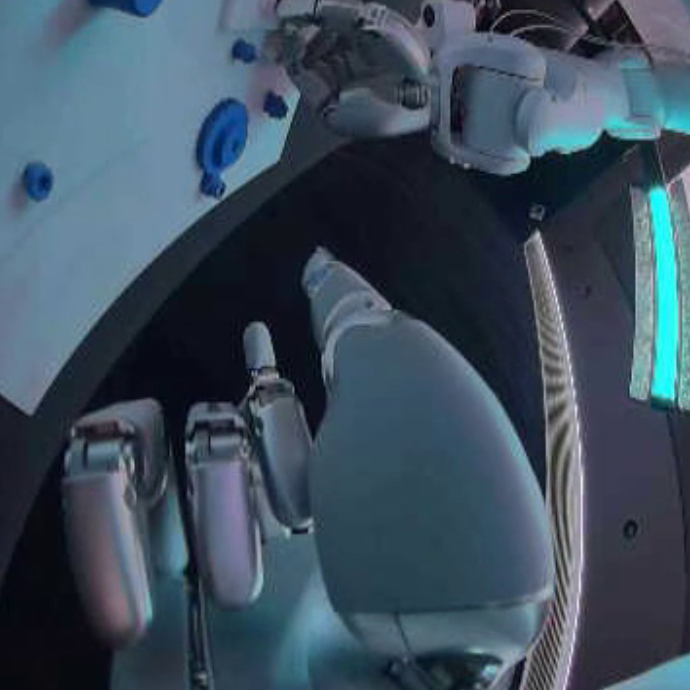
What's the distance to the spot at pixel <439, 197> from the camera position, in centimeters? roughly 158.5cm
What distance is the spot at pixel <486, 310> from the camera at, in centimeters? roughly 134.6cm
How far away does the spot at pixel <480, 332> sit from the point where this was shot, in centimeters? roughly 124.1cm
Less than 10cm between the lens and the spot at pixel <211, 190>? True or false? false
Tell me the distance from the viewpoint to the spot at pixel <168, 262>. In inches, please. roughly 9.9in
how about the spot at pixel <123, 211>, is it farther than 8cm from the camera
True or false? true
